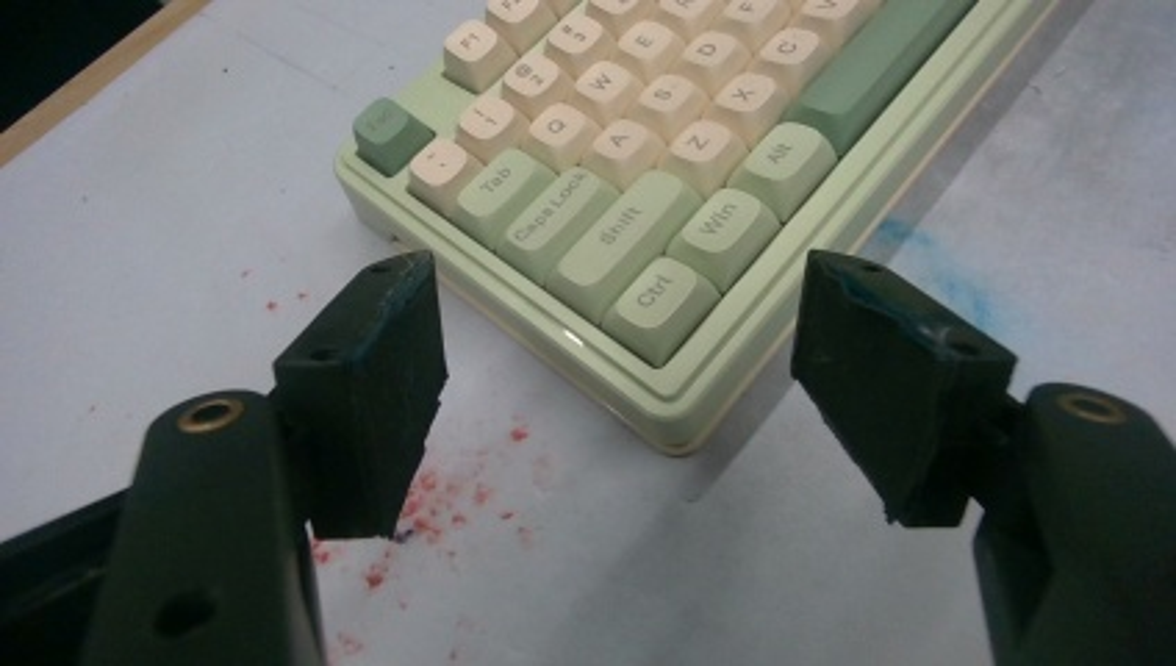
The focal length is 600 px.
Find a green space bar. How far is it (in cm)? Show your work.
Position in the image: (850, 90)
Opposite edges: (854, 37), (905, 80)
Size in the image = sqrt((905 - 854)**2 + (80 - 37)**2) = 67 px
Actual size ~ 1.7 cm
Distance from the camera = focal length * actual size / size in the image = 600 * 1.7 / 67 = 15.2 cm
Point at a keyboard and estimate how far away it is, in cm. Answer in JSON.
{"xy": [630, 145], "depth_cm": 15.5}
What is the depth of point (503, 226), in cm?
15.7
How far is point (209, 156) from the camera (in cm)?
26.4
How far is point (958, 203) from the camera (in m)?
0.156
